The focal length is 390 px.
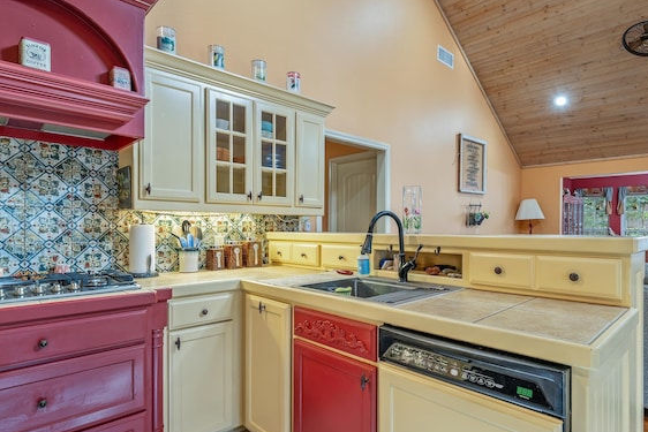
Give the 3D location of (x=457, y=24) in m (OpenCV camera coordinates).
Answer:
(1.79, -2.57, 5.24)

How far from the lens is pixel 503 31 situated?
16.7 ft

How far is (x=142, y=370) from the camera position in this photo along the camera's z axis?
68.6 inches

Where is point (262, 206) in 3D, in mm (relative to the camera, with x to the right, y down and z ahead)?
(-418, -61, 2654)

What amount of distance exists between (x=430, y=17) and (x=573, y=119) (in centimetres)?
264

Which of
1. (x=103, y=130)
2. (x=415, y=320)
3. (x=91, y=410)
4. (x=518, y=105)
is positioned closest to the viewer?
(x=415, y=320)

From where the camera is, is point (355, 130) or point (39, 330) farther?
point (355, 130)

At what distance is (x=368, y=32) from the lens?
13.4ft

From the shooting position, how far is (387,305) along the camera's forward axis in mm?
1483

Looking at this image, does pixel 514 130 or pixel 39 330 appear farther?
pixel 514 130

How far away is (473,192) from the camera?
556 cm

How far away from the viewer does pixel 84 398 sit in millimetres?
1585

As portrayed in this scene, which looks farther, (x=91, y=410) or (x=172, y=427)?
(x=172, y=427)

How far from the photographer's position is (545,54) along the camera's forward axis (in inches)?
201

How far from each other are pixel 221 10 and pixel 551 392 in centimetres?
311

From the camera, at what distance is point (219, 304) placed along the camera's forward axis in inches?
83.6

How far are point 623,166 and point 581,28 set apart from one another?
2348mm

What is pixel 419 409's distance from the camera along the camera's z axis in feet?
4.32

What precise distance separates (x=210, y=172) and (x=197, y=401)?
1291 mm

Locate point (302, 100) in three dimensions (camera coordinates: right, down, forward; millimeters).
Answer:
(-155, -846, 2879)

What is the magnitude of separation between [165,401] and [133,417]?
21 centimetres

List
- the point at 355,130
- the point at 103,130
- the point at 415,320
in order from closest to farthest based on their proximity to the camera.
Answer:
the point at 415,320, the point at 103,130, the point at 355,130

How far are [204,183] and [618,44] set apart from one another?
5218 millimetres
